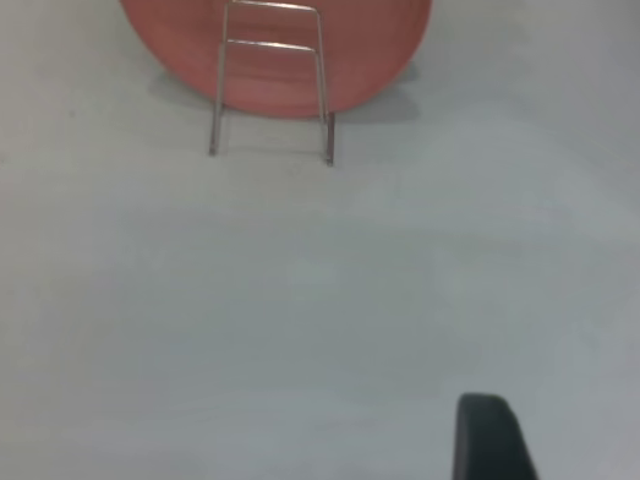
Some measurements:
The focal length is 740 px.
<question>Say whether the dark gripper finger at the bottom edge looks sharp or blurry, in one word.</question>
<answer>Blurry</answer>
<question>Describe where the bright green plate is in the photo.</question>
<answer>The plate at the top of the photo is red, not bright green.</answer>
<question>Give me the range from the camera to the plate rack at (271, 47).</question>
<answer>roughly 53.4 centimetres</answer>
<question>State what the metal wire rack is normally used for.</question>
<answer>It is normally used to hold plates or dishes upright.</answer>
